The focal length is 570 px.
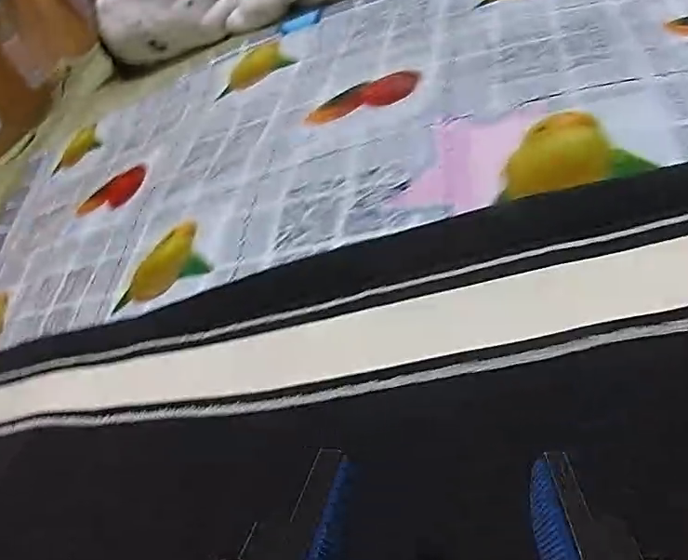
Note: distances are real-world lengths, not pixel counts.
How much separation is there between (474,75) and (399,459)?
0.25 metres

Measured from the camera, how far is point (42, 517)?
0.24 m

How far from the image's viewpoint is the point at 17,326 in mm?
413

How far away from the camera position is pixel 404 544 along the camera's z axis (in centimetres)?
16.0

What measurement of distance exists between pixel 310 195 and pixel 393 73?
0.408 feet

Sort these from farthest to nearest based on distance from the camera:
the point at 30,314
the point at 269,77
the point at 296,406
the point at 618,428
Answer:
the point at 269,77
the point at 30,314
the point at 296,406
the point at 618,428

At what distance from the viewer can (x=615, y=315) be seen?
6.76 inches

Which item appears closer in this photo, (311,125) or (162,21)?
(311,125)

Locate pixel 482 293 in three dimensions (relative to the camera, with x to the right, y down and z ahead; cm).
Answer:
(5.0, 0.5, 20.3)

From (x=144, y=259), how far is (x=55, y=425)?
131 mm

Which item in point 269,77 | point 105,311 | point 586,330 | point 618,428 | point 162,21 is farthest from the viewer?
point 162,21

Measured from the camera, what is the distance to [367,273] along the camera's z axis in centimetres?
23.8

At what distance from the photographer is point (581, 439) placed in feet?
0.50

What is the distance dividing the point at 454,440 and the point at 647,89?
216 mm

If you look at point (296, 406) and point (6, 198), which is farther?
point (6, 198)

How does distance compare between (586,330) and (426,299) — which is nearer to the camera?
(586,330)

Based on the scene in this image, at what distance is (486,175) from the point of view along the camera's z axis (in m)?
0.27

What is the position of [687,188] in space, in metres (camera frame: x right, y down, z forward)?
(0.127, -0.037, 0.186)

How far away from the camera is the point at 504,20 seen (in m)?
0.37

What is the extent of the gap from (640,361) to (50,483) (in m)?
0.27

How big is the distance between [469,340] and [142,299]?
0.736ft

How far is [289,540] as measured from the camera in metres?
0.09

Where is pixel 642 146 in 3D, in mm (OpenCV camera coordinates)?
(138, -66, 239)
